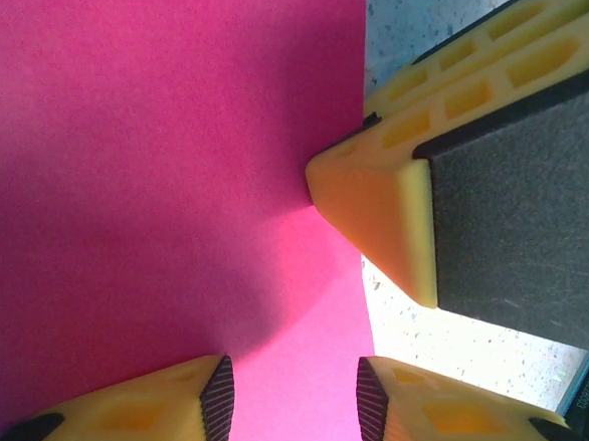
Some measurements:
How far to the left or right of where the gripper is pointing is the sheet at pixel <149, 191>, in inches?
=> Left: 1.1 in
